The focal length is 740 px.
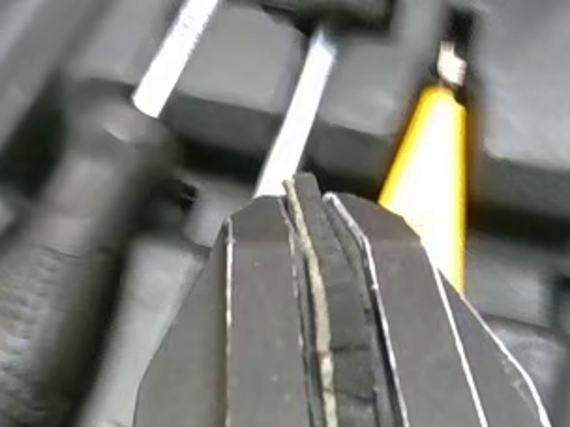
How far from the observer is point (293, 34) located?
147mm

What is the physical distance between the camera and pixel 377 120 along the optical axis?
0.434 feet

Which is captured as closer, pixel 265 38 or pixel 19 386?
pixel 19 386

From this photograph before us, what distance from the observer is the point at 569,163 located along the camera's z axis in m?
0.125

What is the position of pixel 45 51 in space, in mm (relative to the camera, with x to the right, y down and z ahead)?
(-45, -31, 140)

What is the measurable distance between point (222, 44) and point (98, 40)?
0.082ft

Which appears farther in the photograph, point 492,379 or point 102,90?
point 102,90

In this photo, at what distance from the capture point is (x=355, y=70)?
0.141 meters

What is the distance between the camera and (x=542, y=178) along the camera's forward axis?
12.6 centimetres

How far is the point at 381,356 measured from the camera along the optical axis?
0.063 m

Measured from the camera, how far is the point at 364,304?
6.7 cm

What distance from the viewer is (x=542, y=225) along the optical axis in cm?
12.9

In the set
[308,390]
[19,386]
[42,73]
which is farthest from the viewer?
[42,73]

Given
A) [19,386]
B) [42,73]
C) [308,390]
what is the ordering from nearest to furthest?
1. [308,390]
2. [19,386]
3. [42,73]

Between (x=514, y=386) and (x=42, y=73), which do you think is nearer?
(x=514, y=386)

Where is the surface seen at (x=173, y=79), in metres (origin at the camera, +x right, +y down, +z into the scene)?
(-0.021, -0.025, 0.141)

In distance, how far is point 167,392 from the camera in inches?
2.39

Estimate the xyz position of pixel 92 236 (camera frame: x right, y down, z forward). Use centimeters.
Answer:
(-3.1, 0.4, 11.9)

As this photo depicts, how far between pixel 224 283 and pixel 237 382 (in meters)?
0.012

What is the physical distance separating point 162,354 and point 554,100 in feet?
0.322

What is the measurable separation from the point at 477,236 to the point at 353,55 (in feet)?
0.139

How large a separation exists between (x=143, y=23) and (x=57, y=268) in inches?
2.37
